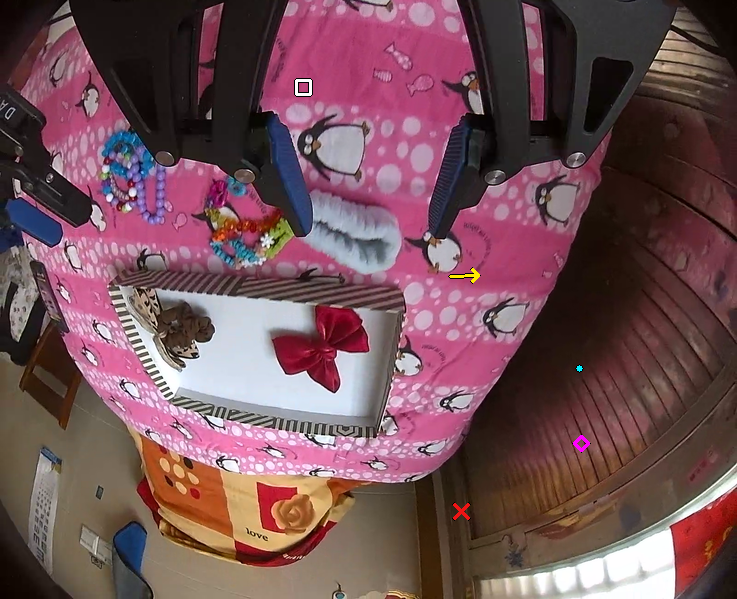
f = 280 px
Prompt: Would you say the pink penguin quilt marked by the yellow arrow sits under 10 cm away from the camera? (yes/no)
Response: No

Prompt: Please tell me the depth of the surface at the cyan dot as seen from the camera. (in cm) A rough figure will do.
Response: 32

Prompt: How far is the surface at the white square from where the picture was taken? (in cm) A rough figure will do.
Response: 16

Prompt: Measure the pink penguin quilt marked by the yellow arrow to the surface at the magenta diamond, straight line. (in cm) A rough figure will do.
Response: 29

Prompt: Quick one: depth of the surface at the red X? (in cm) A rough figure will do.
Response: 51

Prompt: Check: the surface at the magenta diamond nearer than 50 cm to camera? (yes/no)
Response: Yes

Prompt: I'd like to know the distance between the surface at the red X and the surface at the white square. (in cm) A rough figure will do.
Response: 80

